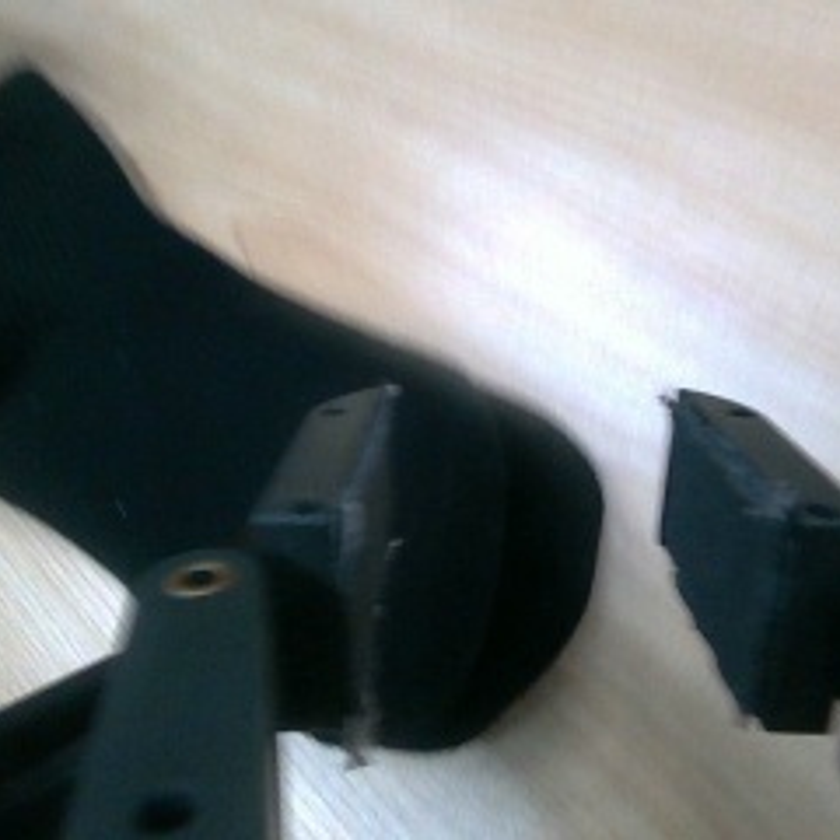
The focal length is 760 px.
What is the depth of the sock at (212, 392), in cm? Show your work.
Physical size ≈ 7.8 cm
Edge pixels: (99, 559), (277, 299)
Size in pixels = √((277 − 99)² + (559 − 299)²) = 315 px
Distance = focal length × physical size / size in pixels = 760 × 7.8 / 315 = 18.8 cm
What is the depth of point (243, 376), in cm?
18.9
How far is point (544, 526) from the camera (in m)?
0.157
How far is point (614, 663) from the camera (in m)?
0.146
